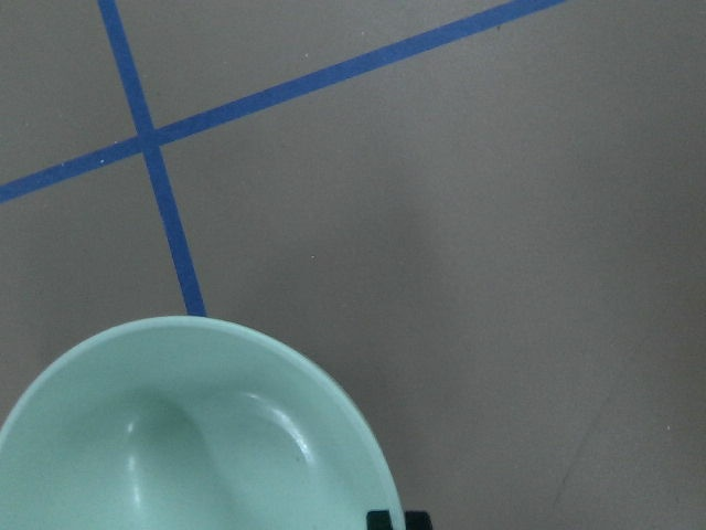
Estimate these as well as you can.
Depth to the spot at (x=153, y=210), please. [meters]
0.277 meters.

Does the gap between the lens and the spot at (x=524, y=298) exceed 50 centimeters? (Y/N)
N.

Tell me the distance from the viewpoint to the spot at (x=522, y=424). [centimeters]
24.9 centimeters.

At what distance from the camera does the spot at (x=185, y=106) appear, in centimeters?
27.9 centimeters.

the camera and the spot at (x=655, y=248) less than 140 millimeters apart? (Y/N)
N.

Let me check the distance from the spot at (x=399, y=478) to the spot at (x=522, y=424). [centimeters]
6.6 centimeters.

